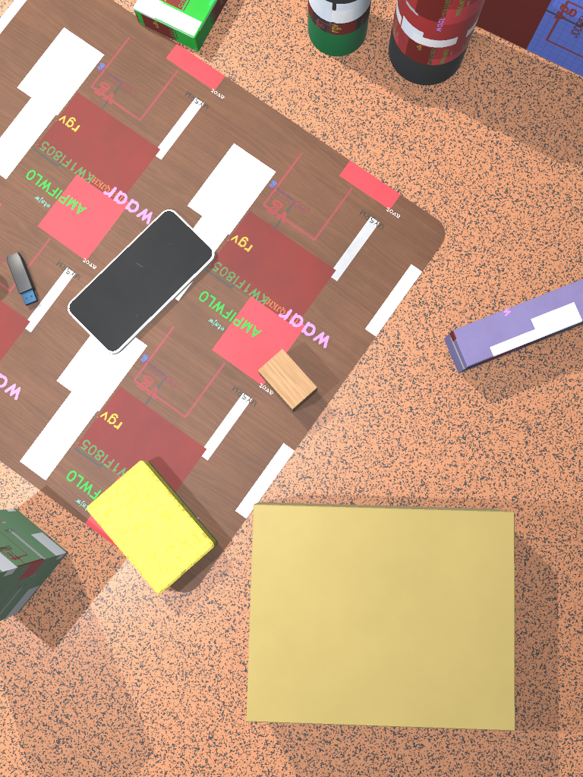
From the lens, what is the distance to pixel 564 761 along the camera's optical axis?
0.74 metres

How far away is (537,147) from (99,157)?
1.426 ft

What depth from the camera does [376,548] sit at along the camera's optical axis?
2.246 feet

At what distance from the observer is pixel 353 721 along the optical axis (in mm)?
669

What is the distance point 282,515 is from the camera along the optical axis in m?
0.69

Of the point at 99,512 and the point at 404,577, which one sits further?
the point at 99,512

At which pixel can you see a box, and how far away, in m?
(382, 616), 0.678 m

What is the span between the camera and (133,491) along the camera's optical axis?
74.0 cm

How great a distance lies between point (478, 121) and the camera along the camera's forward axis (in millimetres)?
808

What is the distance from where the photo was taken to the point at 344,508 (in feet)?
2.26

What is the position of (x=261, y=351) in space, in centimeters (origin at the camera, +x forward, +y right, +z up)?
(78.5, -2.9, 3.6)

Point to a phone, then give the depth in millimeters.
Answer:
[141,281], 787 millimeters

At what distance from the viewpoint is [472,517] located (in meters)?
0.69

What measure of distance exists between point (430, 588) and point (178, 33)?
22.76 inches

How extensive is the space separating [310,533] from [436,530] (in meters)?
0.11

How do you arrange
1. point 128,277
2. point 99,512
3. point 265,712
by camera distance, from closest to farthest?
point 265,712, point 99,512, point 128,277

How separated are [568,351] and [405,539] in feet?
0.83

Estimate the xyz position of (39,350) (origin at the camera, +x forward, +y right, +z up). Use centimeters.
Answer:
(79.0, -24.5, 3.6)

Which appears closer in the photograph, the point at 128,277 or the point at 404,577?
the point at 404,577
